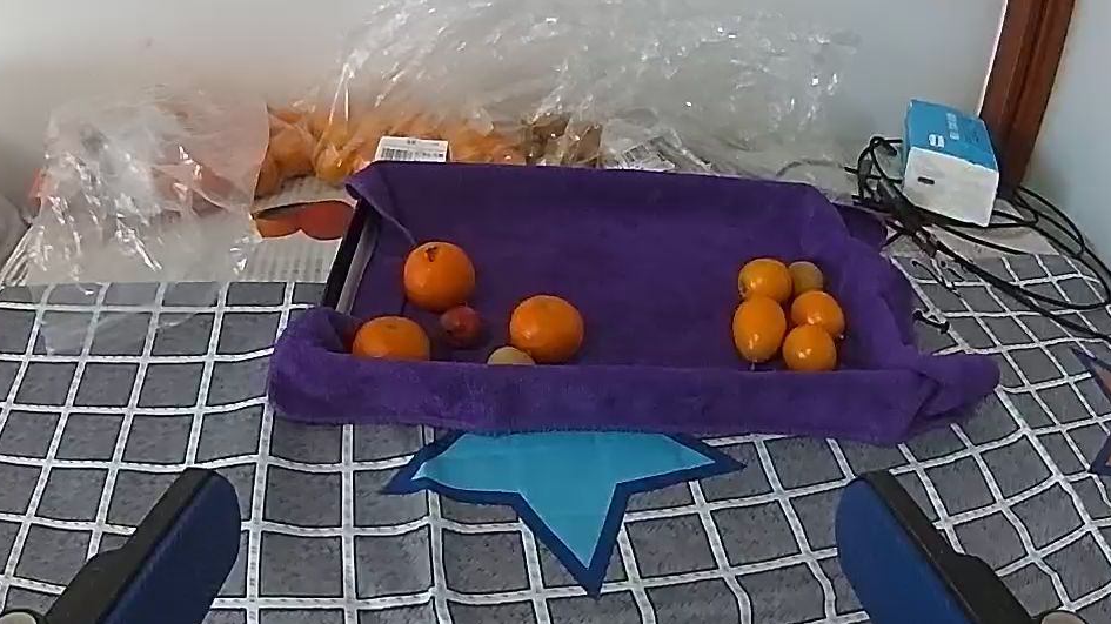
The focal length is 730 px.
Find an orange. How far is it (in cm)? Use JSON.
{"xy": [547, 326], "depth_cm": 38.8}
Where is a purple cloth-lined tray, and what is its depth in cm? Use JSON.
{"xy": [644, 252], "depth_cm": 49.0}
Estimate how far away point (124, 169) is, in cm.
44.2
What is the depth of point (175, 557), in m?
0.083
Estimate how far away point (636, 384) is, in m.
0.351
